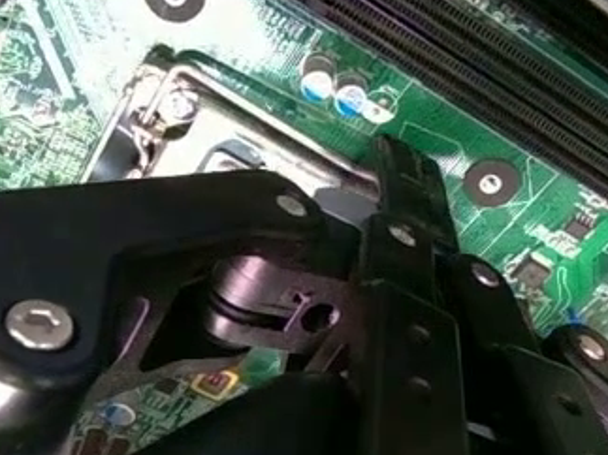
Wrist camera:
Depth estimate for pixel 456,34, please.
135 mm
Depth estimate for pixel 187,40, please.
147 mm
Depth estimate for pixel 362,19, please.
136 mm
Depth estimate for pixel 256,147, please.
154 mm
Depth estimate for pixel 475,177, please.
158 mm
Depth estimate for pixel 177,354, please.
109 mm
